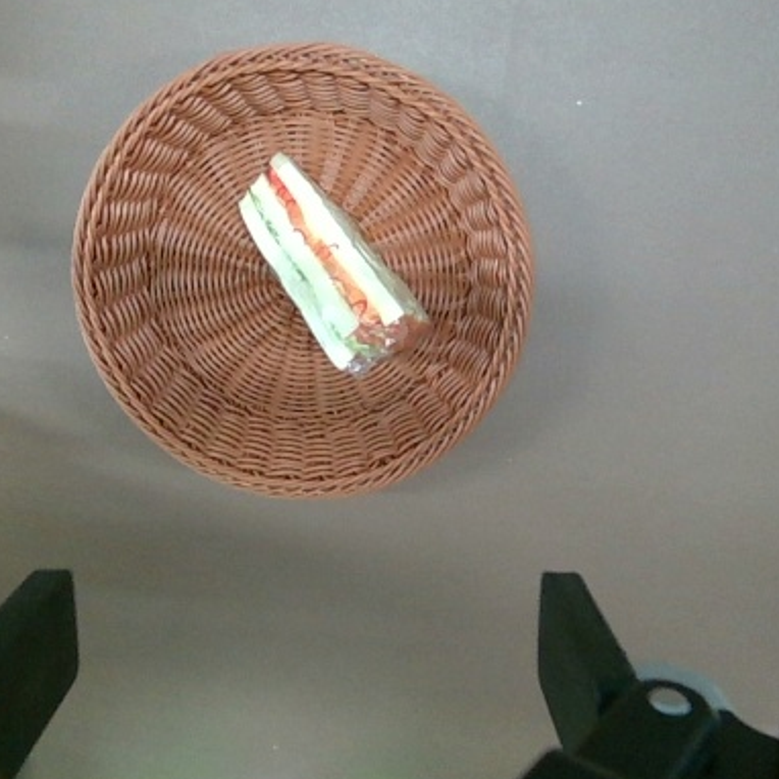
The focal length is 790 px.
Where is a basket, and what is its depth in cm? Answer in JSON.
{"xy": [200, 345], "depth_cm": 55.6}
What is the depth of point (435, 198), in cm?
52.6
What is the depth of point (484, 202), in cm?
49.7
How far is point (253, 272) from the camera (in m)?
0.540
